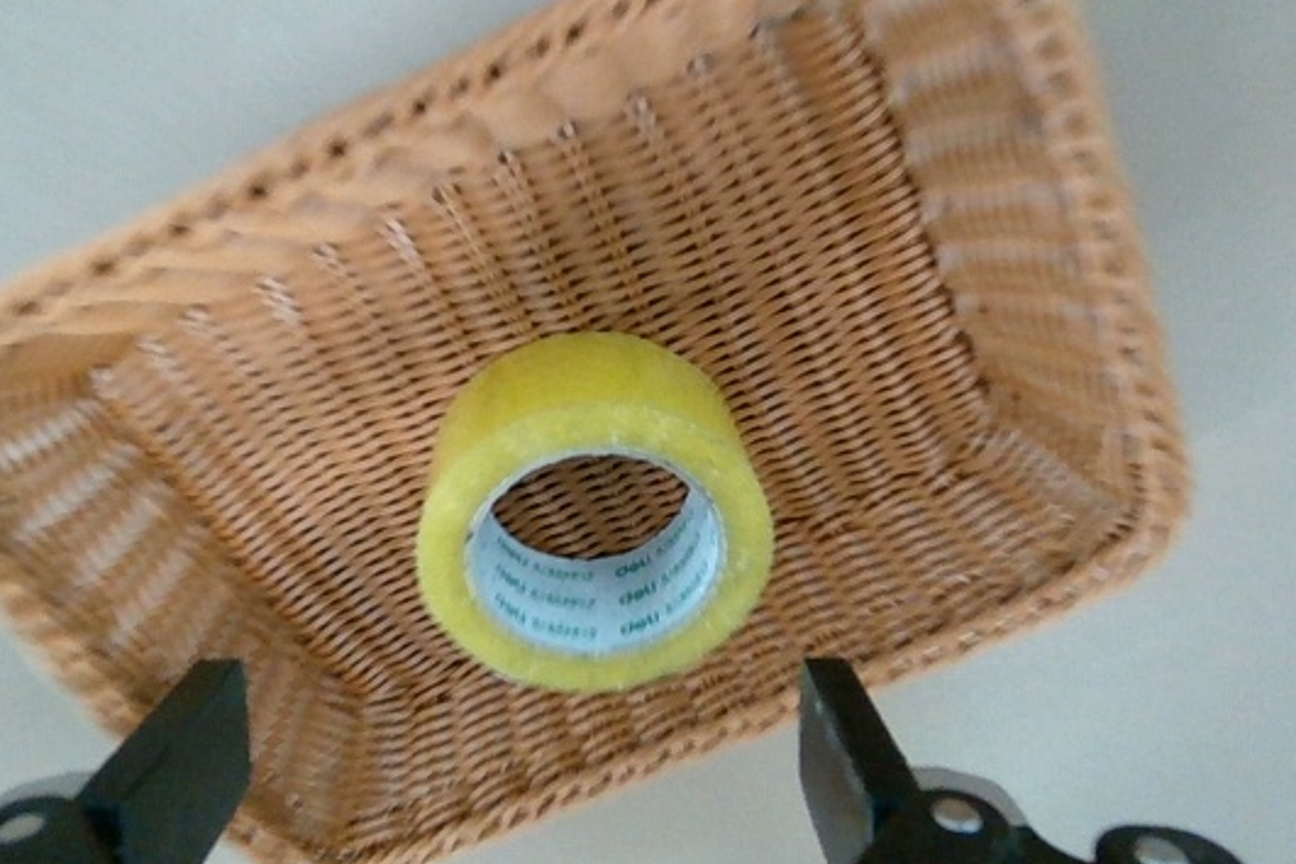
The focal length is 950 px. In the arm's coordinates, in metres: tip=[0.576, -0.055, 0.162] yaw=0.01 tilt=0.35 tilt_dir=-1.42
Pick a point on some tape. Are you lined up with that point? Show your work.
Tape: at (574, 423)
Where the gripper would land: (526, 309)
Error right in the image ~ 0.013 m
Error up in the image ~ -0.017 m
Image right, in the arm's axes = (cos(yaw), sin(yaw)) = (cos(0.01), sin(0.01)) = (1.000, 0.010)
Image up, in the arm's axes = (-sin(yaw), cos(yaw)) = (-0.010, 1.000)
Move = error right * image right + error up * image up = 0.013 * (1.000, 0.010) + (-0.017) * (-0.010, 1.000) = (0.013, -0.017) m
Goal = tip + move = (0.576, -0.055) + (0.013, -0.017) = (0.589, -0.072) m
Distance to move = sqrt(0.013**2 + (-0.017)**2) = 0.021 m
Lined up (within 0.02 m)? 0.021 >= 0.02, so no
